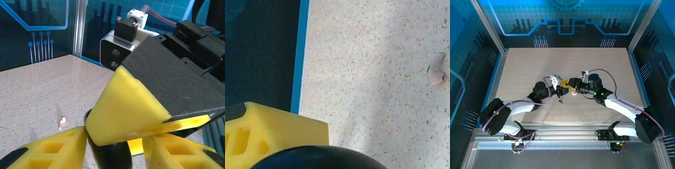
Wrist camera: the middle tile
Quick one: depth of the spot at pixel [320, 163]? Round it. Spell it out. eight centimetres
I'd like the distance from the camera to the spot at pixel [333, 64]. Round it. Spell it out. fifty-five centimetres
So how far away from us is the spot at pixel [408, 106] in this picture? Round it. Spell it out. thirty-six centimetres
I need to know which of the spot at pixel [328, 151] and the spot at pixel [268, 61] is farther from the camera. the spot at pixel [268, 61]
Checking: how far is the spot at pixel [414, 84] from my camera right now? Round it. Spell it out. thirty-six centimetres
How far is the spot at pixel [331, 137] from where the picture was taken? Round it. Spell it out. fifty-three centimetres
